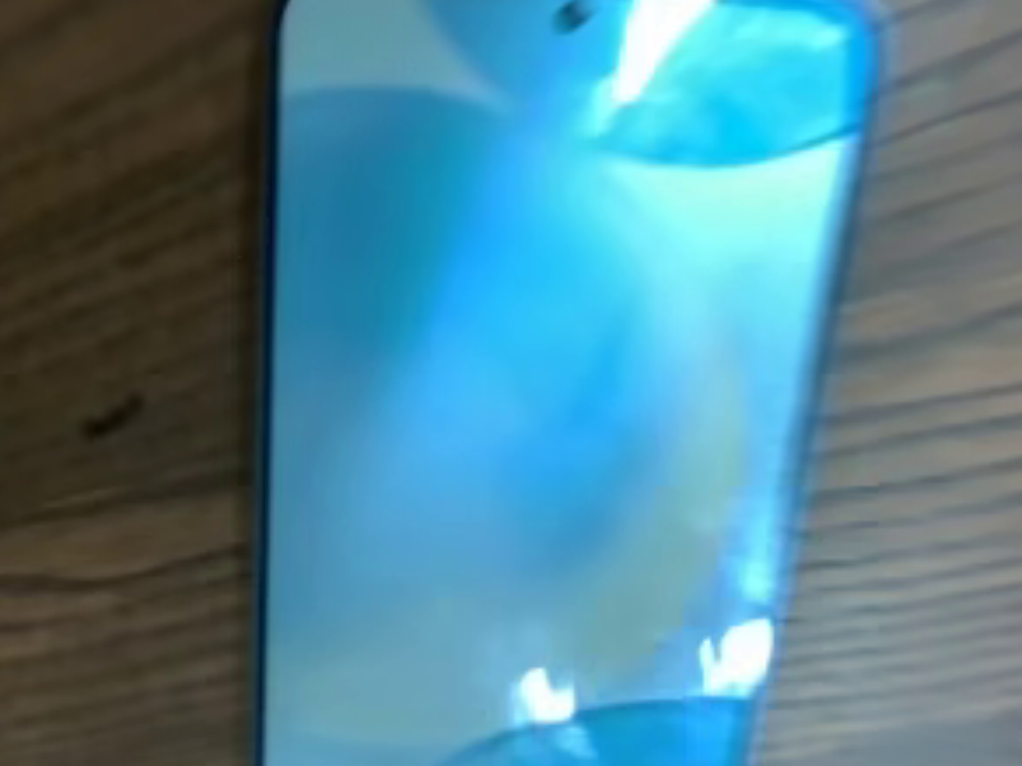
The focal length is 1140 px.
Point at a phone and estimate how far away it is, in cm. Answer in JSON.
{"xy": [565, 155], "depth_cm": 14.2}
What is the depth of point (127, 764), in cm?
18.8
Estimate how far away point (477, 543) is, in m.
0.161
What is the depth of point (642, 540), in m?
0.160
